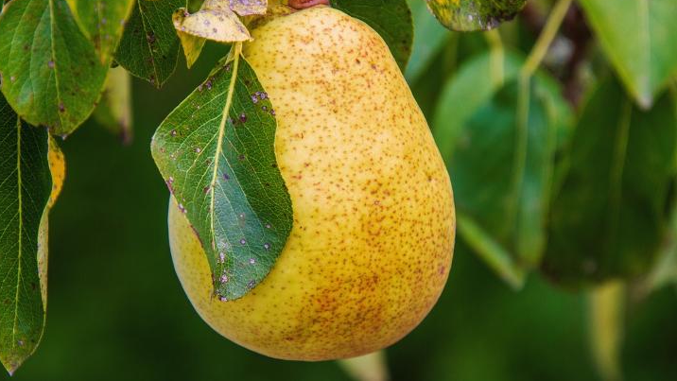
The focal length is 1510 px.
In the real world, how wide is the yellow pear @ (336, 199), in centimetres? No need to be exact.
My estimate is 7 cm.
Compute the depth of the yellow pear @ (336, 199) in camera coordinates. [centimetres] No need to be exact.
38 cm, roughly.
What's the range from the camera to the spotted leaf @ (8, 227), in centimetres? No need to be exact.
Approximately 39 cm.
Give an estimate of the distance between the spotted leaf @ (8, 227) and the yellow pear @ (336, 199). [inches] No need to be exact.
Close to 3 in.
